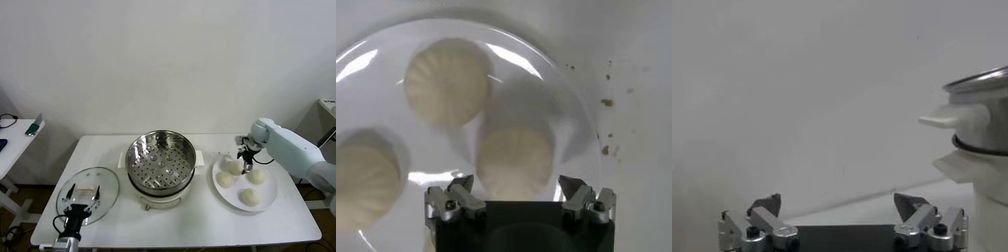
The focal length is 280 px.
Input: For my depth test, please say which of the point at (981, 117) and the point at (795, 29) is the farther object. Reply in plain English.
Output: The point at (795, 29).
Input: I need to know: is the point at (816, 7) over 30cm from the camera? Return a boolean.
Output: true
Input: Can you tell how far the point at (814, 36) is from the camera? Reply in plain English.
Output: About 62.7cm.
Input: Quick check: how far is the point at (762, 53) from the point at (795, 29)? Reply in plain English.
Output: 9.1cm
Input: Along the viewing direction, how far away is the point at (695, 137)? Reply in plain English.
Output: It's roughly 64.7cm from the lens.
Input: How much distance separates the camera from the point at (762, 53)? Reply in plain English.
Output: Maybe 63.0cm.
